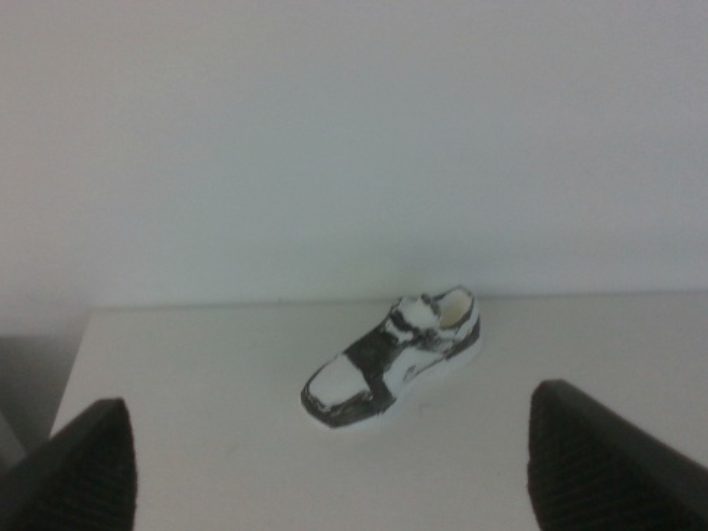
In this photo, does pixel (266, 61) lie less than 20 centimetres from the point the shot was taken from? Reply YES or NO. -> NO
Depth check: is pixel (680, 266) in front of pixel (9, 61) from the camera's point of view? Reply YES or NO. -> NO
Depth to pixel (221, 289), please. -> approximately 61.0 centimetres
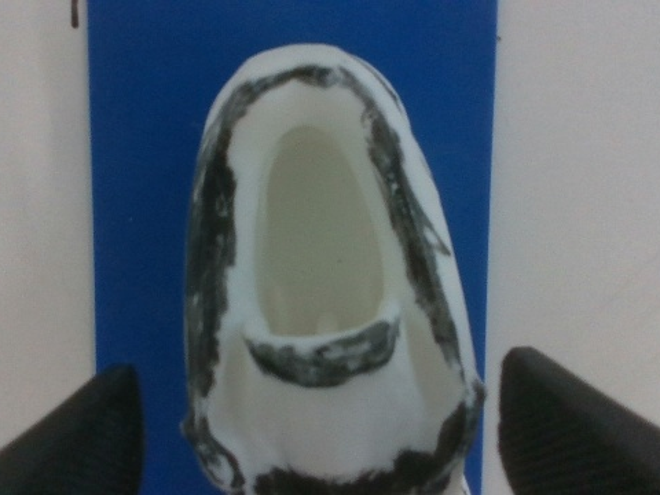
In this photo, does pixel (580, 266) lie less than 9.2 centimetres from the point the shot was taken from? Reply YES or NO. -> NO
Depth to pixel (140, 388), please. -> approximately 16.8 centimetres
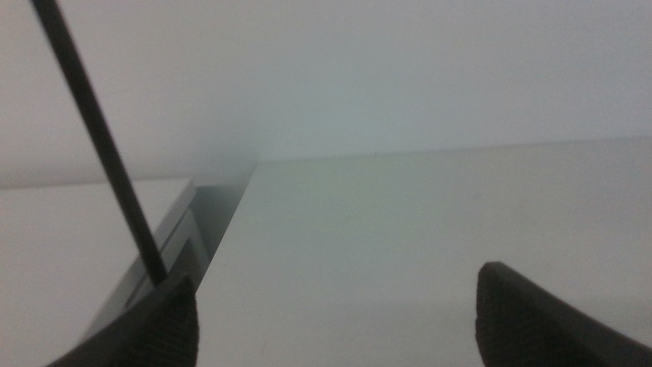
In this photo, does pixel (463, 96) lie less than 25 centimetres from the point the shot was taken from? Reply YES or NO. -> NO
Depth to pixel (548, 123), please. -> approximately 62.0 centimetres
